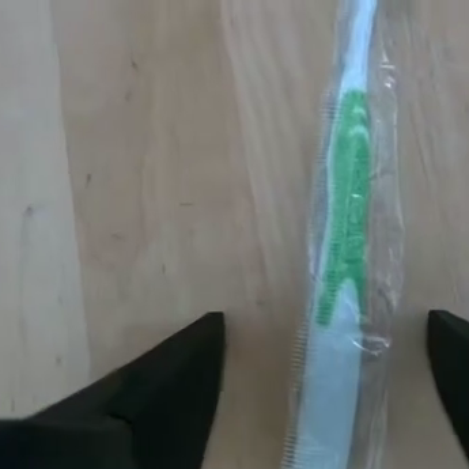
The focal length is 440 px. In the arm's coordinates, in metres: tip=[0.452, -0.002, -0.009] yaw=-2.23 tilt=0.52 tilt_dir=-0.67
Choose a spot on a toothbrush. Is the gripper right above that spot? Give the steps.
Toothbrush: pixel (320, 454)
Where the gripper would land: (323, 326)
Offset right in the picture: about -0.002 m
Offset up in the picture: about -0.028 m
Picture right, in the arm's axes = (cos(yaw), sin(yaw)) = (cos(-2.23), sin(-2.23)) = (-0.612, -0.790)
Picture up, in the arm's axes = (-sin(yaw), cos(yaw)) = (0.790, -0.612)
Move = offset right * picture right + offset up * picture up = -0.002 * (-0.612, -0.790) + (-0.028) * (0.790, -0.612) = (-0.021, 0.019) m
Goal = tip + move = (0.452, -0.002) + (-0.021, 0.019) = (0.431, 0.017) m
Distance to move = sqrt((-0.021)^2 + 0.019^2) = 0.028 m
Lined up (within 0.02 m)? 0.028 >= 0.02, so no
